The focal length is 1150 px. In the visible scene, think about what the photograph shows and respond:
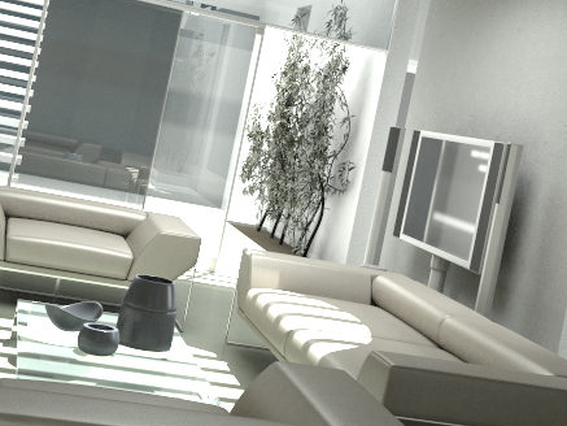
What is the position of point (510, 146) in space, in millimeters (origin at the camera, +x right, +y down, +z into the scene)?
(1246, -366, 6262)

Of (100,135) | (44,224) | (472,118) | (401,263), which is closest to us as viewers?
(44,224)

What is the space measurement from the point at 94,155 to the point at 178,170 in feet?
2.27

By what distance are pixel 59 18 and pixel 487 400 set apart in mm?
6001

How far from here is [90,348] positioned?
4.96m

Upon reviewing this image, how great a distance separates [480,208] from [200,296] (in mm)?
2389

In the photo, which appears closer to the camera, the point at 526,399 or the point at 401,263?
the point at 526,399

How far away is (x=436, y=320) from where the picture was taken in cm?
565

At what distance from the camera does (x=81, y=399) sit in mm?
2825

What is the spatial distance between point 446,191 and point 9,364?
314 cm

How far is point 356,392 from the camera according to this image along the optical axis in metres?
3.50

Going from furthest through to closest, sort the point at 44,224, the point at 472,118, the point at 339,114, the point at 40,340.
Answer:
the point at 339,114
the point at 472,118
the point at 44,224
the point at 40,340

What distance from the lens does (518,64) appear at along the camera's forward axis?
7.16 meters

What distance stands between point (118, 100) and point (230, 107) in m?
0.91

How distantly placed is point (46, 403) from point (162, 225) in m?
4.32

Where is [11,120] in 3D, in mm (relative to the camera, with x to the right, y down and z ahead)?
(-2159, -740, 9198)

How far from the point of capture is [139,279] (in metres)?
5.29

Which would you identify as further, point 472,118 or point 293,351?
point 472,118

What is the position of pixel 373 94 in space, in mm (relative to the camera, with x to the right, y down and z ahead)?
(785, -1041, 10025)

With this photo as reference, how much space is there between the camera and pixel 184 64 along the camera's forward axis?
9.40 m

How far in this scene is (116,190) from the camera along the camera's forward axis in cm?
941

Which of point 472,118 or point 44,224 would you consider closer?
point 44,224

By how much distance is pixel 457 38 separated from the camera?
27.1ft
